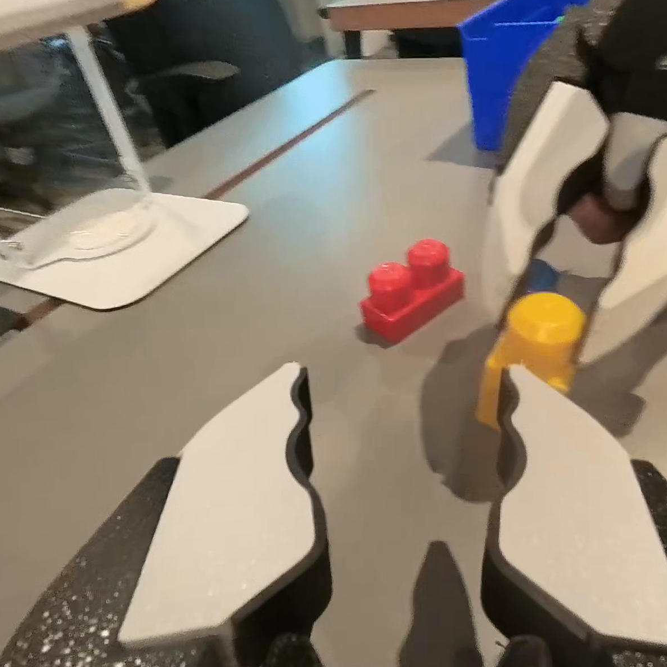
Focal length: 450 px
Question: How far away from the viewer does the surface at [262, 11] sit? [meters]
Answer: about 1.301 m

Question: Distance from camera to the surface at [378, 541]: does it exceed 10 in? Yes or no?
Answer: no

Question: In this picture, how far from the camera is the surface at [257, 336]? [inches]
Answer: about 12.7 in

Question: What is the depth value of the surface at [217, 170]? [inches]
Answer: about 22.7 in

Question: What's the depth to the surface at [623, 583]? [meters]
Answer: about 0.057 m

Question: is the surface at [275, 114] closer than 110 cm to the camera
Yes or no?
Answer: yes

